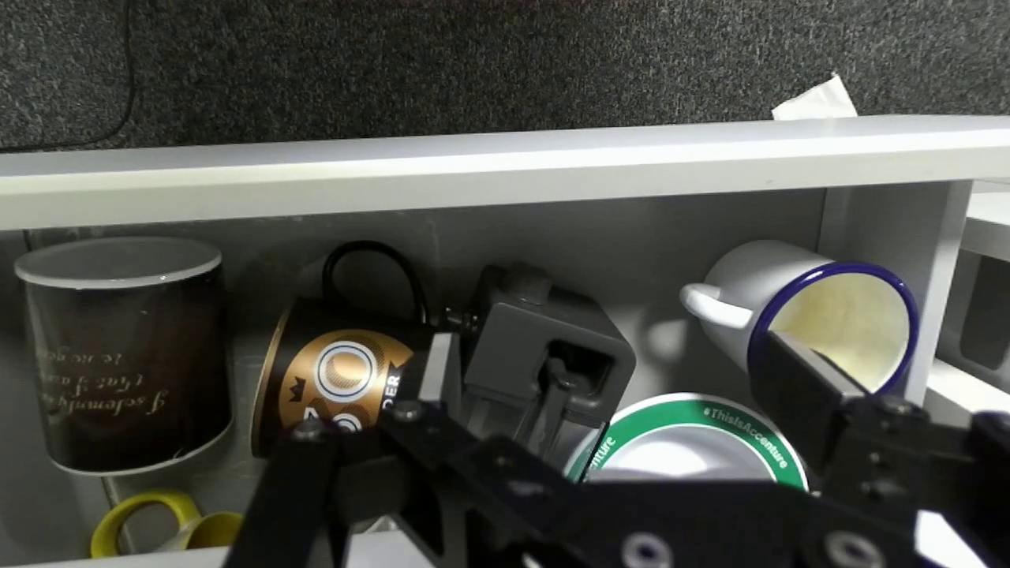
Comparing the dark mug at x=126, y=363 and the green-rimmed dish at x=679, y=412, the more distant object is the green-rimmed dish.
The green-rimmed dish at x=679, y=412 lies at a distance from the black mug at x=335, y=370 of about 8.3 inches.
The maximum extent of the dark mug at x=126, y=363 is roughly 4.8 inches.
